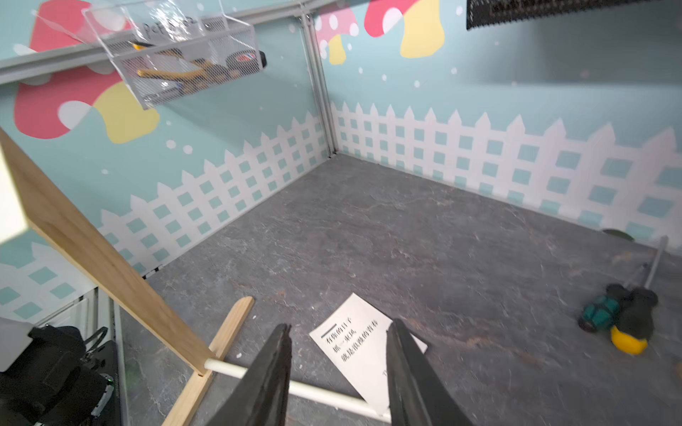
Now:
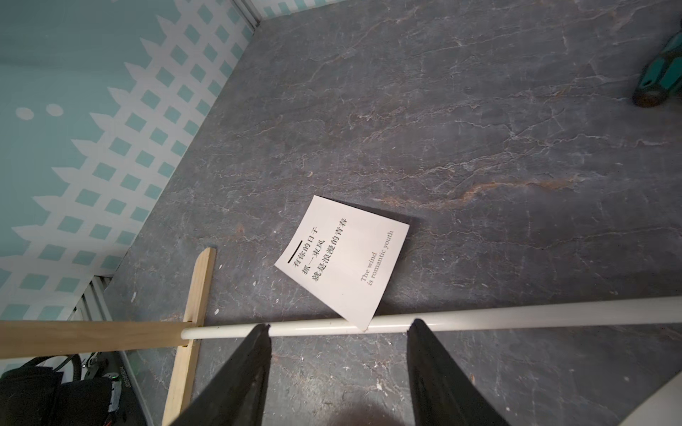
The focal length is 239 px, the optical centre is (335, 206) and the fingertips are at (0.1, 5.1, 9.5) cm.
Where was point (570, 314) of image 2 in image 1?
out of view
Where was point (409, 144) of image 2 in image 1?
[433, 287]
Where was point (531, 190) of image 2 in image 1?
[514, 356]
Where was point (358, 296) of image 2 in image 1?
[379, 387]
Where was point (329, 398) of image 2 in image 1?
out of view
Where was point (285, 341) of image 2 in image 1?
[299, 406]
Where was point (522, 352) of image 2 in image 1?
out of view
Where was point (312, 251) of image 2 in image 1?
[344, 336]
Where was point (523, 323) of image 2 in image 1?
out of view
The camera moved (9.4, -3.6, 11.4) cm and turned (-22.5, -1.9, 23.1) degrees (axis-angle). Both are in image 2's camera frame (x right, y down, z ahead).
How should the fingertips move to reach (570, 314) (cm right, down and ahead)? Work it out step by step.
Same point in image 1: out of view, so can't triangulate
Estimated depth ≈ 15.9 cm
Right of the camera ≈ 15.7 cm
Down from the camera ≈ 6.8 cm
From the fingertips = (right, down, depth) − fingertips = (15.7, 6.8, 15.9) − (0.1, 5.1, 9.5) = (15.6, 1.7, 6.4) cm
If I closed now, would that point be between the fingertips? no
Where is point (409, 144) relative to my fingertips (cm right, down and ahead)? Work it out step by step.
Same point in image 1: (433, 287)
Lens distortion: small
With the camera's turn undone = (433, 287) rotated by (22.5, 1.9, -23.1) degrees = (445, 147)
Parallax in x = 445 − 409 = 36 px
Pixels from centre = 445 − 335 = 110 px
Depth = (focal length × move right − pixels from centre × move ahead) ÷ parallax = (239 × 9.4 − 110 × 11.4) ÷ 36 = (2246.6 − 1254) ÷ 36 = 992.6 ÷ 36 = 27.6 cm
Right of the camera ≈ 8.5 cm
Down from the camera ≈ -6.7 cm
From the fingertips = (right, down, depth) − fingertips = (8.5, -6.7, 27.6) − (0.1, 5.1, 9.5) = (8.4, -11.8, 18.1) cm
If I closed now, would that point be between the fingertips? no
